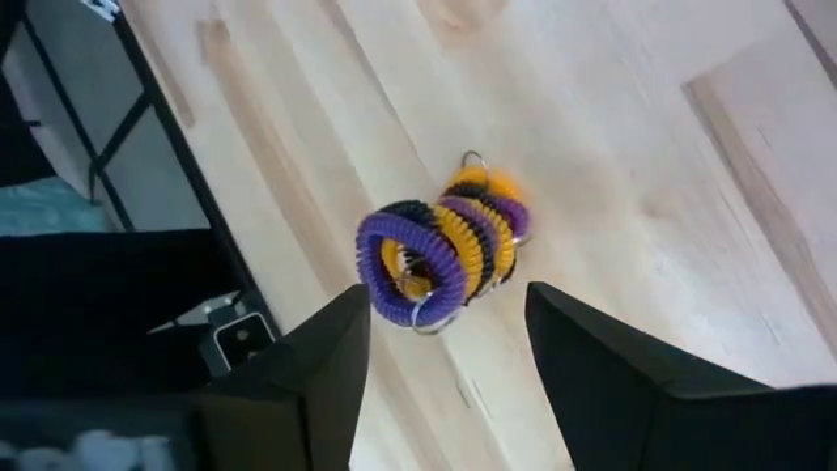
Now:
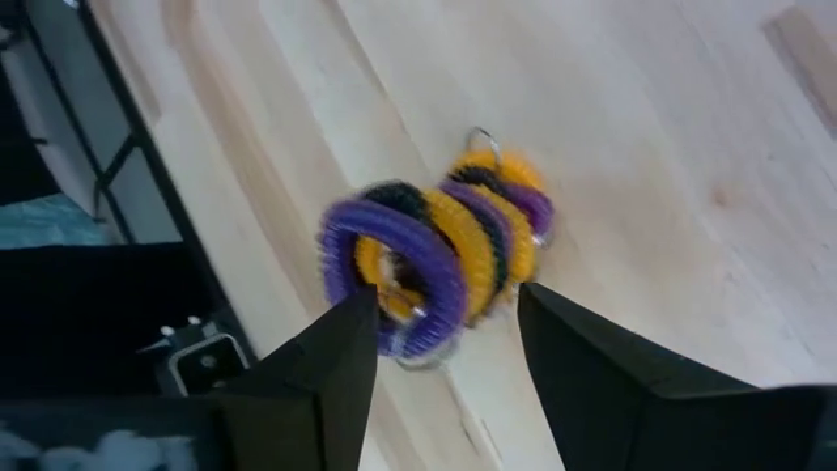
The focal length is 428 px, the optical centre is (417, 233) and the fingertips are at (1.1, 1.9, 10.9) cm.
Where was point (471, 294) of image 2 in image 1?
[467, 282]
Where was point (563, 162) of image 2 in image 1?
[537, 180]
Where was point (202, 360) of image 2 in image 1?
[238, 334]
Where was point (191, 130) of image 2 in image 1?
[223, 136]
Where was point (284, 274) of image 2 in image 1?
[305, 260]
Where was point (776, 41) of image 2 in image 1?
[690, 97]
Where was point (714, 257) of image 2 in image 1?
[647, 254]
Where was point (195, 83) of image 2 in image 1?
[227, 96]
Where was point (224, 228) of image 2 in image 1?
[251, 219]
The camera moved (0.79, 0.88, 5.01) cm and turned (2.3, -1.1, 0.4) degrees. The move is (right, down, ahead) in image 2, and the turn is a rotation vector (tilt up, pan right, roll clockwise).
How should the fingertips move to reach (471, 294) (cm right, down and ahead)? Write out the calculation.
In image 1: (467, 282)
Lens distortion: small
With the camera's turn undone = (467, 282) rotated by (-2.3, 1.1, -0.4) degrees = (476, 299)
Shift in x = 476 − 471 = 5 px, too small to triangulate
Depth ≈ 12.0 cm
Right of the camera = (x − centre x) × depth / focal length = (471 − 417) × 12.0 / 428 = 1.5 cm
Down from the camera = (y − centre y) × depth / focal length = (294 − 233) × 12.0 / 428 = 1.7 cm
From the fingertips = (right, down, depth) − fingertips = (1.5, 1.7, 12.0) − (1.1, 1.9, 10.9) = (0.4, -0.2, 1.1) cm
Between the fingers? maybe
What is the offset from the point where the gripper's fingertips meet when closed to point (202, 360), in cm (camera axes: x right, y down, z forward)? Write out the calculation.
In image 1: (238, 334)
Lens distortion: small
With the camera's turn undone = (238, 334) rotated by (-2.3, 1.1, -0.4) degrees = (247, 353)
Shift in x = 247 − 202 = 45 px
Pixels from centre = 247 − 417 = -170 px
Depth = (focal length × move right − pixels from centre × move ahead) / shift = (428 × 0.79 − (-170) × 5.01) / 45 = (338.12 − (-851.7)) / 45 = 1189.82 / 45 = 26.4 cm
Right of the camera ≈ -13.4 cm
Down from the camera ≈ 7.9 cm
From the fingertips = (right, down, depth) − fingertips = (-13.4, 7.9, 26.4) − (1.1, 1.9, 10.9) = (-14.5, 6.0, 15.5) cm
Between the fingers? no
